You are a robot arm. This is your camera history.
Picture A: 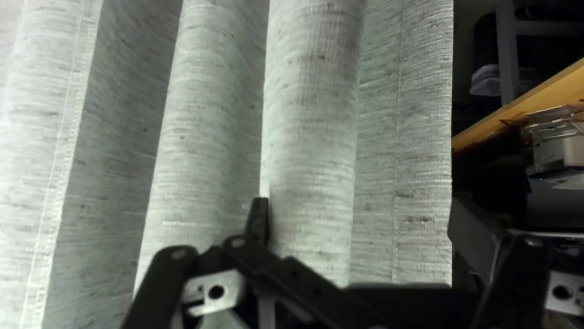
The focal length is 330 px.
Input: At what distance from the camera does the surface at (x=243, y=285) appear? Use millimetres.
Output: About 114 millimeters.
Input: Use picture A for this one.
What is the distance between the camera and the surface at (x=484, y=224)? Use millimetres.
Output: About 130 millimeters.
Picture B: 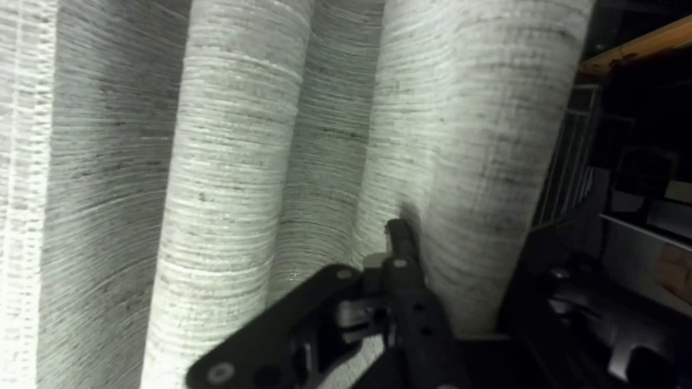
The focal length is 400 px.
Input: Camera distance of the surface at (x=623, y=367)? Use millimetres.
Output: About 103 millimeters.
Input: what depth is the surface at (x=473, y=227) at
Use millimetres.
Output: About 116 millimeters.
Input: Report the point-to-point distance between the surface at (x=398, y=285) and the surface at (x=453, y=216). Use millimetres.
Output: About 28 millimeters.
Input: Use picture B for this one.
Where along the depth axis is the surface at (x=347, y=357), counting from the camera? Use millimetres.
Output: About 121 millimeters.
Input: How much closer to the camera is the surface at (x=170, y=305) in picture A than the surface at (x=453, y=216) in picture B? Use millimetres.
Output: 34 millimeters.
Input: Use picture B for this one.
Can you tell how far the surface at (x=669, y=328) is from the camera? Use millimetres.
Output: About 96 millimeters.
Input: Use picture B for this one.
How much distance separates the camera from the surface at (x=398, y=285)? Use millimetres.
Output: About 112 millimeters.
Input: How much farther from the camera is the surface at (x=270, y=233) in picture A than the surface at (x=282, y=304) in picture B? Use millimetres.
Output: 51 millimeters.
